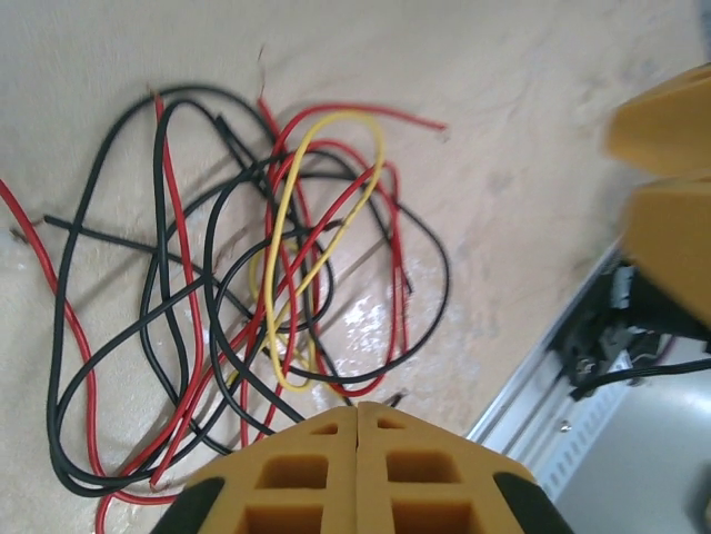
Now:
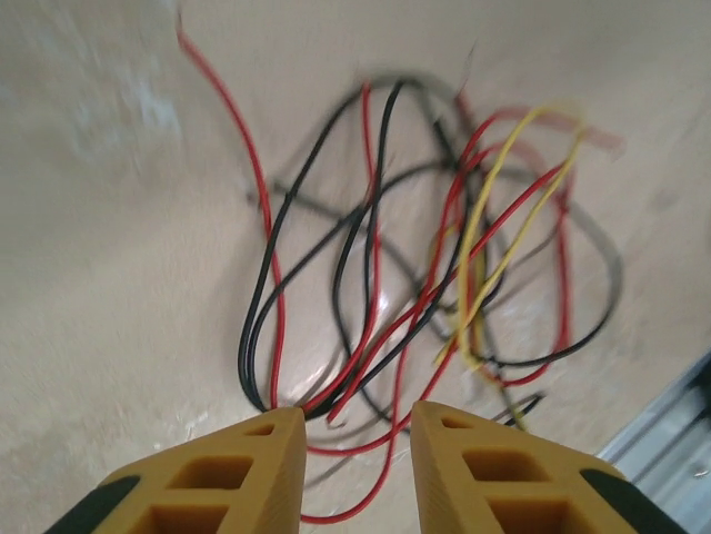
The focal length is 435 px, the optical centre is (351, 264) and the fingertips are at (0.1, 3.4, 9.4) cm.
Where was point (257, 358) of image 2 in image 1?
[65, 426]
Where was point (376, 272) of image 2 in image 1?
[192, 304]
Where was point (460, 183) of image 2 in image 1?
[271, 197]
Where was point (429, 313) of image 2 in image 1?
[260, 338]
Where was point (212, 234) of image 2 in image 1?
out of view
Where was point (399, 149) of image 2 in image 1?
[198, 165]
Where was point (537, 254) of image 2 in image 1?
[372, 256]
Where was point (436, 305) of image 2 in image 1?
[265, 329]
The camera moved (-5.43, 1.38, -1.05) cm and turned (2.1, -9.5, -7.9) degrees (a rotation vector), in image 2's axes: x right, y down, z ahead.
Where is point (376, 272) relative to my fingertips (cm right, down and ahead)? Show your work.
In image 1: (192, 304)
Lens distortion: small
Corrected for the turn = (192, 304) rotated by (-2.1, 9.5, 7.9) degrees = (264, 301)
Shift in x = 264 − 376 = -112 px
Pixels from centre = 264 − 351 = -87 px
Depth = (focal length × move right − pixels from centre × move ahead) ÷ shift = (435 × (-5.43) − (-87) × (-1.05)) ÷ (-112) = (-2362.05 − 91.35) ÷ (-112) = -2453.4 ÷ (-112) = 21.9 cm
Right of the camera = (x − centre x) × depth ÷ focal length = (376 − 351) × 21.9 ÷ 435 = 1.3 cm
Down from the camera = (y − centre y) × depth ÷ focal length = (272 − 264) × 21.9 ÷ 435 = 0.4 cm
Offset = (right, down, depth) − fingertips = (1.3, 0.4, 21.9) − (0.1, 3.4, 9.4) = (1.2, -3.0, 12.5) cm
Is that point where the fingertips would close? no
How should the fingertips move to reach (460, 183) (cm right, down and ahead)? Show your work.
In image 1: (271, 197)
Lens distortion: small
Corrected for the turn = (271, 197) rotated by (-2.1, 9.5, 7.9) degrees = (353, 209)
Shift in x = 353 − 460 = -107 px
Pixels from centre = 353 − 351 = 2 px
Depth = (focal length × move right − pixels from centre × move ahead) ÷ shift = (435 × (-5.43) − 2 × (-1.05)) ÷ (-107) = (-2362.05 − (-2.1)) ÷ (-107) = -2359.95 ÷ (-107) = 22.1 cm
Right of the camera = (x − centre x) × depth ÷ focal length = (460 − 351) × 22.1 ÷ 435 = 5.5 cm
Down from the camera = (y − centre y) × depth ÷ focal length = (183 − 264) × 22.1 ÷ 435 = -4.1 cm
Offset = (right, down, depth) − fingertips = (5.5, -4.1, 22.1) − (0.1, 3.4, 9.4) = (5.4, -7.5, 12.7) cm
Is that point where the fingertips would close? no
